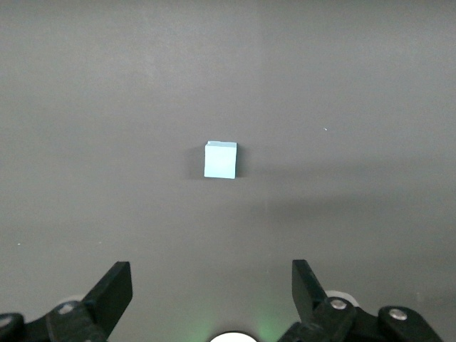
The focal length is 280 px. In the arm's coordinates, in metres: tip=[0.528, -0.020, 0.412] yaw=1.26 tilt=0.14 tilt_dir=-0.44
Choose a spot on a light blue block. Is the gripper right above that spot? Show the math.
Light blue block: pixel (221, 152)
Where the gripper would land: (228, 162)
Gap right in the picture ~ -0.012 m
Gap up in the picture ~ 0.019 m
Picture right, in the arm's axes = (cos(yaw), sin(yaw)) = (cos(1.26), sin(1.26)) = (0.306, 0.952)
Picture up, in the arm's axes = (-sin(yaw), cos(yaw)) = (-0.952, 0.306)
Move = gap right * picture right + gap up * picture up = -0.012 * (0.306, 0.952) + 0.019 * (-0.952, 0.306) = (-0.022, -0.006) m
Target = tip + move = (0.528, -0.020) + (-0.022, -0.006) = (0.506, -0.026) m
Distance to move = sqrt((-0.022)**2 + (-0.006)**2) = 0.023 m
Lined up (within 0.02 m)? 0.023 >= 0.02, so no
